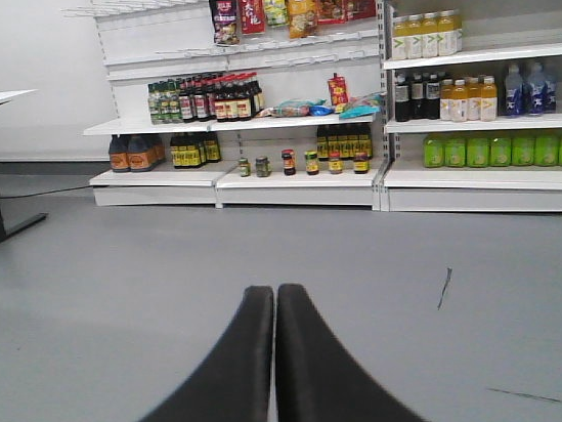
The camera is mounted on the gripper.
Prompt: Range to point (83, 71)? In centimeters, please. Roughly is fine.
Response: 332cm.

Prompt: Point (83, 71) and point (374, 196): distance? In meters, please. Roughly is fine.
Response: 2.12m.

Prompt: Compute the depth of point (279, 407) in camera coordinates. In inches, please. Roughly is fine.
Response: 4in.

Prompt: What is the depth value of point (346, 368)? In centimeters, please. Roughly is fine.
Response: 8cm.

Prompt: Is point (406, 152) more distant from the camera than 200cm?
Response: Yep.

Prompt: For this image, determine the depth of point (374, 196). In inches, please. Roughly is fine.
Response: 98in.

